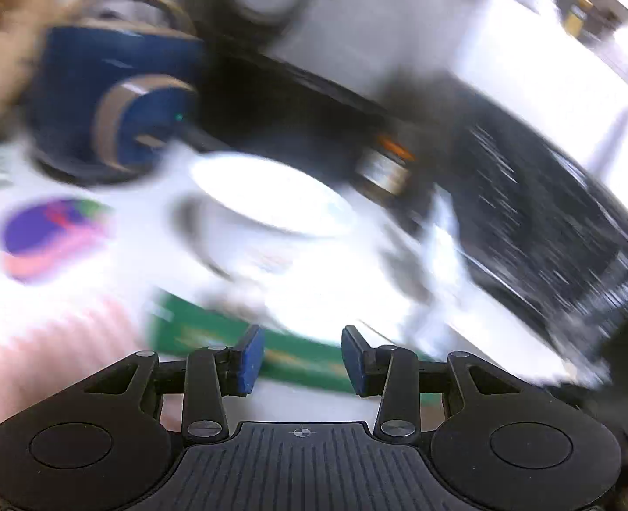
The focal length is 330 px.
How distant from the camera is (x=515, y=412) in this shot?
6.0 cm

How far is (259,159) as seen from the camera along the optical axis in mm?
350

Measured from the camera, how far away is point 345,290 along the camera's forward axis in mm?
368

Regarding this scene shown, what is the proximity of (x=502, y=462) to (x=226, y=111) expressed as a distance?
47.9cm

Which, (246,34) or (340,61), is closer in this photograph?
(246,34)

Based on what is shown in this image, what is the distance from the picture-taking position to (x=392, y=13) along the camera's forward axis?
53.2 cm

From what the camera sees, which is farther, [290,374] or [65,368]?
[290,374]

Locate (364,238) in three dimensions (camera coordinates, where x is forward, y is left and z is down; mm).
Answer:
(486, -75, -25)

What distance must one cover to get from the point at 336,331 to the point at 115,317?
199mm

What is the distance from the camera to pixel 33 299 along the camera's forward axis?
18.4cm

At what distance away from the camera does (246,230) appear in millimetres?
266

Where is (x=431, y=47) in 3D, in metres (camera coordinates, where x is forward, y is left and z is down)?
(0.539, -0.243, -0.420)

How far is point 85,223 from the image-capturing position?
0.228 meters

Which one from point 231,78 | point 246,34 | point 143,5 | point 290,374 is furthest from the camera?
point 246,34

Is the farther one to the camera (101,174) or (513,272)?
(513,272)

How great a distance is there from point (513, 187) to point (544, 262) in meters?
0.133

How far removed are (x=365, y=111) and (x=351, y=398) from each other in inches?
13.43

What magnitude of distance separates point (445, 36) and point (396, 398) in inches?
27.53

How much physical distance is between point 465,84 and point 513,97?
7.4cm

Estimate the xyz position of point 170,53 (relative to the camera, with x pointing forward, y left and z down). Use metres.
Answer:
(0.260, 0.141, -0.202)

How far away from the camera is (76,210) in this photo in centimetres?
23.4

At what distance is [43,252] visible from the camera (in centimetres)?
18.7

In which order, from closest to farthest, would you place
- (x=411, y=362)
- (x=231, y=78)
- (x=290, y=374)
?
1. (x=411, y=362)
2. (x=290, y=374)
3. (x=231, y=78)
